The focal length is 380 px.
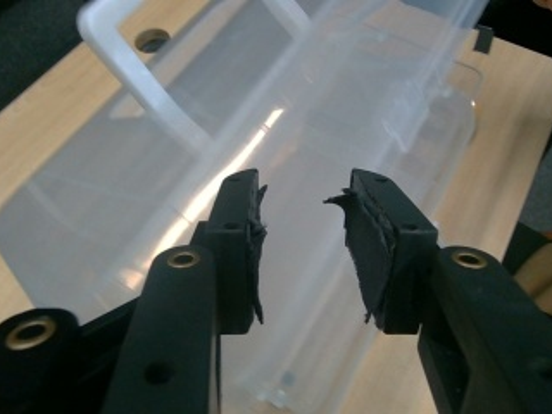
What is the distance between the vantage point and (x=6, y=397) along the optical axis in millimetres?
48

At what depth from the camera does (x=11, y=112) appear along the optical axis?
47.7cm

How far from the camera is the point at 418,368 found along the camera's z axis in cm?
33.8

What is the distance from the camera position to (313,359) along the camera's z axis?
1.126 ft

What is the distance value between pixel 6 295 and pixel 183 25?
0.414 meters

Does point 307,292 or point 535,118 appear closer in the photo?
point 307,292

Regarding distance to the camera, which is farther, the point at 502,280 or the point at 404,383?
the point at 404,383

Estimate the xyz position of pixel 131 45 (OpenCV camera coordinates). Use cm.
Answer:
(-20.2, -22.7, 52.4)

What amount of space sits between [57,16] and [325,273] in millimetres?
1721

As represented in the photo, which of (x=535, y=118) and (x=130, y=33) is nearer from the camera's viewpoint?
(x=535, y=118)

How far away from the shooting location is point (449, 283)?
0.224ft

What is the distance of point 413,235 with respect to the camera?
0.079m

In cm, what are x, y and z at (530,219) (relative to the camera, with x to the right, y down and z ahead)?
(76.8, 3.9, 111.8)

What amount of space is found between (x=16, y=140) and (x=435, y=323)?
20.83 inches

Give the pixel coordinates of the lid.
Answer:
(171, 199)

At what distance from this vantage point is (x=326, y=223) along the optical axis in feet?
1.304

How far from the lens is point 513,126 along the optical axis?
449mm

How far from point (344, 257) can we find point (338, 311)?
0.178 feet
